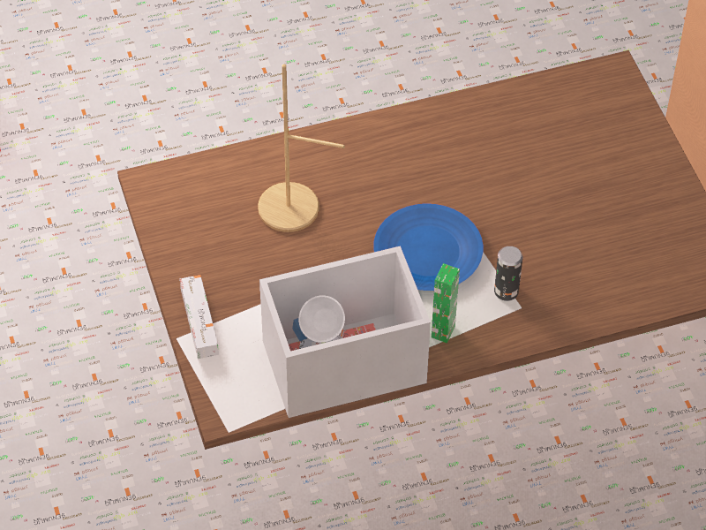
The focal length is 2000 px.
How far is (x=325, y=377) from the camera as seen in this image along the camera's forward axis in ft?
13.282

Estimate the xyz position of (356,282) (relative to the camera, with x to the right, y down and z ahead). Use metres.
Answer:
(0.008, 0.036, 4.152)

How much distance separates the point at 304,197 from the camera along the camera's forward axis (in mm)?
4459

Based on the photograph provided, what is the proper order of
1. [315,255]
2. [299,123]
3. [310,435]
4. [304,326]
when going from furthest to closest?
1. [299,123]
2. [310,435]
3. [315,255]
4. [304,326]

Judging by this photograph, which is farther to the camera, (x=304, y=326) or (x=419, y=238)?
(x=419, y=238)

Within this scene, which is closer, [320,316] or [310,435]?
[320,316]

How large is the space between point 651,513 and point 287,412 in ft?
3.964

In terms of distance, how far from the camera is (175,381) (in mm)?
5134

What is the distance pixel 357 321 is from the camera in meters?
4.267

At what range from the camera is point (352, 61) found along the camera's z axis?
5804 mm

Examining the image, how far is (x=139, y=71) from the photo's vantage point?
577.7 centimetres

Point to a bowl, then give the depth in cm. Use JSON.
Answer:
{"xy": [321, 319], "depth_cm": 409.5}

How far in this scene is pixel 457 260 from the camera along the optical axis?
171.99 inches

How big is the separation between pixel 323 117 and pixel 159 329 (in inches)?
33.39

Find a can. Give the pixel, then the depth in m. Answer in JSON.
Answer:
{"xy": [508, 273], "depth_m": 4.223}

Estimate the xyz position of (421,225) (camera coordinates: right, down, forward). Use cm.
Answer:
(15.1, -8.7, 442.5)

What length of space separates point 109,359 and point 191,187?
84.2 cm

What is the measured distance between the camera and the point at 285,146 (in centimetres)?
427.9

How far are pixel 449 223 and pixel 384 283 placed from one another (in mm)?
307
